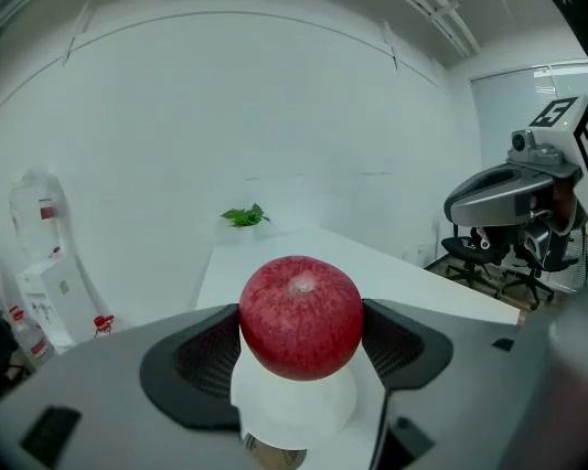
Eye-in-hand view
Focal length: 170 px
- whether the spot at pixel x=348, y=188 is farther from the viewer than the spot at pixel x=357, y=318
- yep
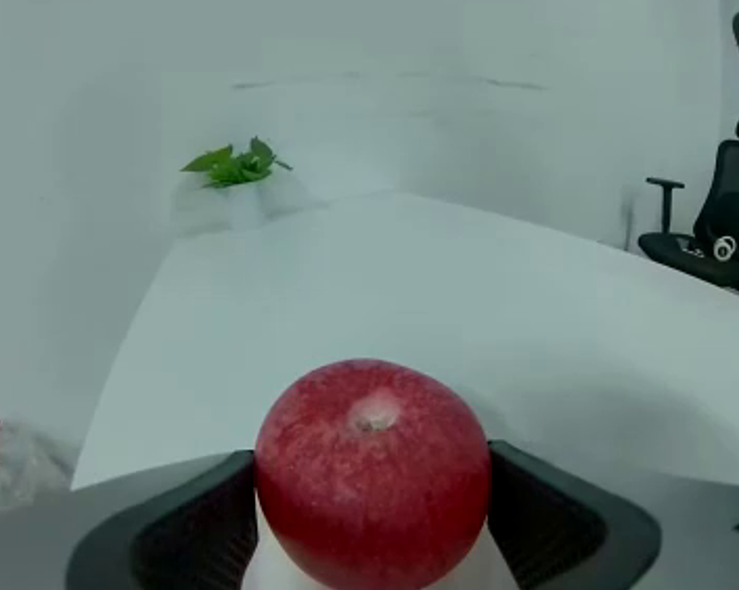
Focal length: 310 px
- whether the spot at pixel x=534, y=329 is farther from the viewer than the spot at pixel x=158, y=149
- nope
